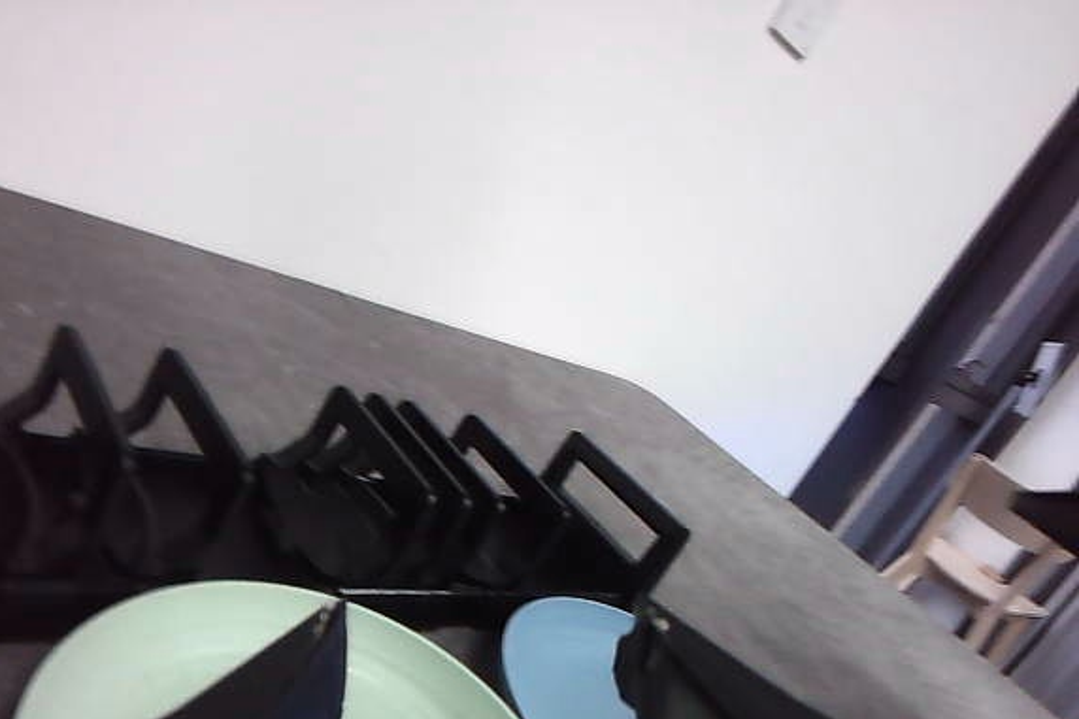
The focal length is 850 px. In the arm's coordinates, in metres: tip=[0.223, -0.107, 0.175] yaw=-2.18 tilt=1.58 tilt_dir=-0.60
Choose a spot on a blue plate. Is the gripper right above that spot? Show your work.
Blue plate: at (561, 640)
Going straight down, the gripper lands: below the picture
Error right in the picture ~ 0.121 m
Error up in the picture ~ 0.294 m
Picture right, in the arm's axes = (cos(yaw), sin(yaw)) = (cos(-2.18), sin(-2.18)) = (-0.572, -0.820)
Picture up, in the arm's axes = (-sin(yaw), cos(yaw)) = (0.820, -0.572)
Move = error right * picture right + error up * picture up = 0.121 * (-0.572, -0.820) + 0.294 * (0.820, -0.572) = (0.172, -0.267) m
New position = tip + move = (0.223, -0.107) + (0.172, -0.267) = (0.395, -0.374) m
Distance to move = sqrt(0.172**2 + (-0.267)**2) = 0.318 m
Lined up (within 0.02 m)? 0.318 >= 0.02, so no
